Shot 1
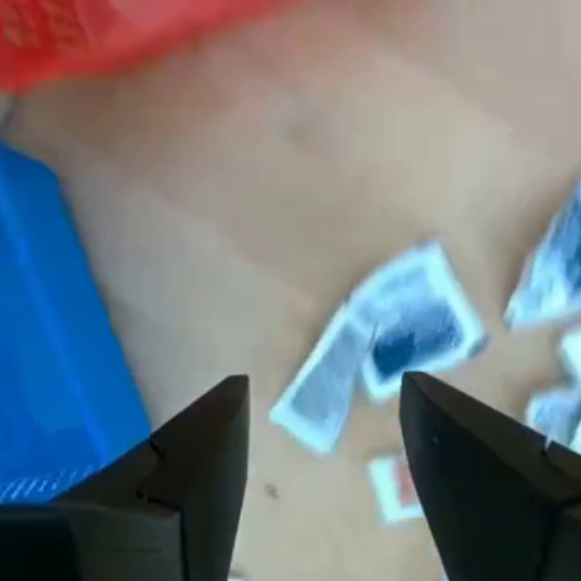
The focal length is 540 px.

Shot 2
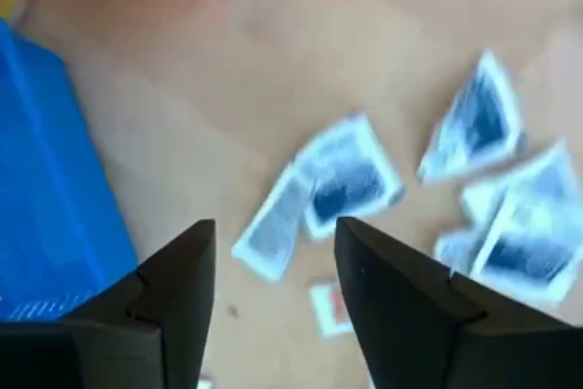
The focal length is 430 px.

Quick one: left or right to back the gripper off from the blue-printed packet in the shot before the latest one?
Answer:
Left
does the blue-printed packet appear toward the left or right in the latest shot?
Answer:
Right
